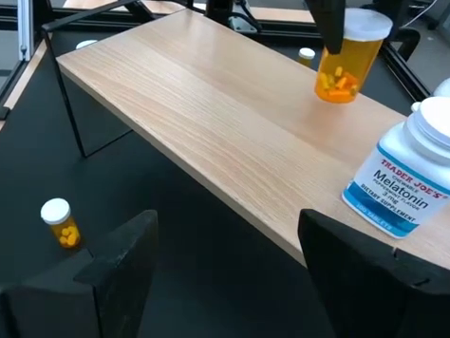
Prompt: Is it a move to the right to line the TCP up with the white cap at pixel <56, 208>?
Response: no

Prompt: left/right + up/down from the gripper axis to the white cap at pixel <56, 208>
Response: 5.8 in left, 3.4 in down

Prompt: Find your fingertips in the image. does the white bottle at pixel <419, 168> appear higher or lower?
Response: higher

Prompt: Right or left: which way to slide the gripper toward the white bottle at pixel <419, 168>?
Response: right

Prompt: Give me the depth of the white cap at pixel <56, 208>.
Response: 11.8 in

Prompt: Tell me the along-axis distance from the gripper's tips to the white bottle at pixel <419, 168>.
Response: 2.4 in

